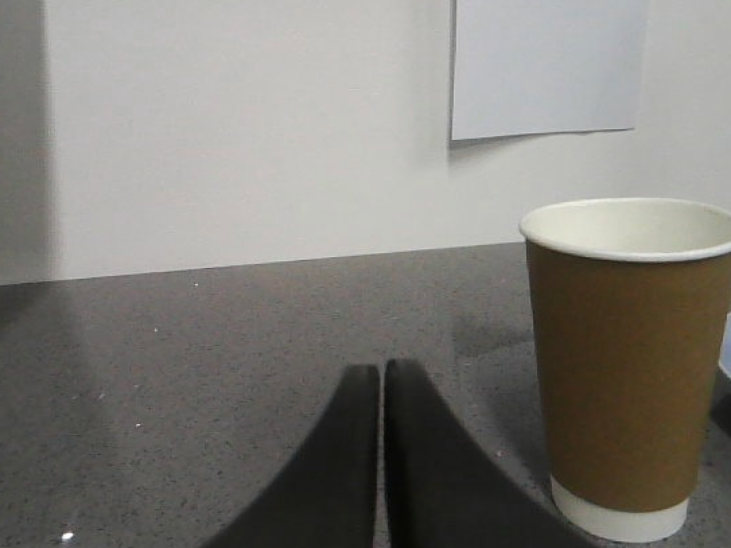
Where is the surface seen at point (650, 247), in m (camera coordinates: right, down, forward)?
(0.131, -0.012, 0.306)

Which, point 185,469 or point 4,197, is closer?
point 185,469

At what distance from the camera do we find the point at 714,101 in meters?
0.686

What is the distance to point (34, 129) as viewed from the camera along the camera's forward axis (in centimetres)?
61.0

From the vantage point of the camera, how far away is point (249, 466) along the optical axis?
1.101 feet

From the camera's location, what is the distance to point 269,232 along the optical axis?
26.45 inches

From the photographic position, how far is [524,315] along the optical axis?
0.511 m

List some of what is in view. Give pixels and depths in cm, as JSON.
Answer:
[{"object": "cup", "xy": [629, 362], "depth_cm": 25.4}]

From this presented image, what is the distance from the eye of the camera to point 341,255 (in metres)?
0.688

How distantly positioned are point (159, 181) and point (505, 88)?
346mm

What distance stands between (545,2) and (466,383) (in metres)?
0.403

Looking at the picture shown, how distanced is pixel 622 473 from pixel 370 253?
44.0cm

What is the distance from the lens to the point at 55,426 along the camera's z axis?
388 mm

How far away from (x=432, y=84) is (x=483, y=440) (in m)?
0.398

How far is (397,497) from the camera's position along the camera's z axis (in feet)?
0.312

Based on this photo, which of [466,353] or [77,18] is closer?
[466,353]

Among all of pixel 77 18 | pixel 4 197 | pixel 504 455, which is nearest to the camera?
pixel 504 455

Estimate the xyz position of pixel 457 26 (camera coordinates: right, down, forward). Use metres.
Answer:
(0.086, -0.231, 0.611)
